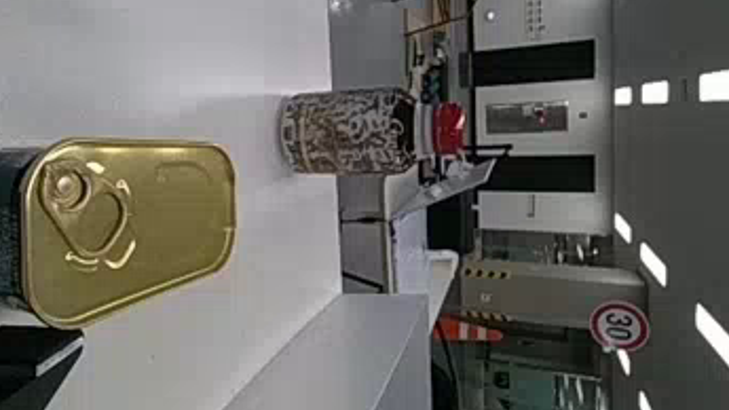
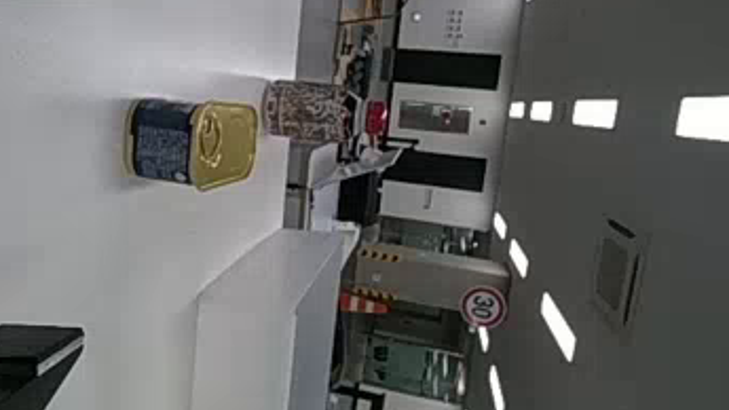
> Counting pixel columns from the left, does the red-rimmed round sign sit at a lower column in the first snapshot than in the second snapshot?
no
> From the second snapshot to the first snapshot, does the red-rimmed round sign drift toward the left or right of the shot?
right
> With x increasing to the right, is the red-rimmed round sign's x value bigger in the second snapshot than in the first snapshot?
no
